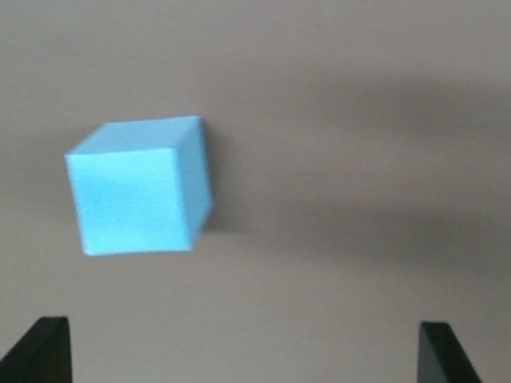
The blue block - right of the hand or not?
(A) No
(B) Yes
Answer: A
How far must I push the gripper forward so the fingertips line up with the blue block?
(A) 148 mm
(B) 75 mm
Answer: A
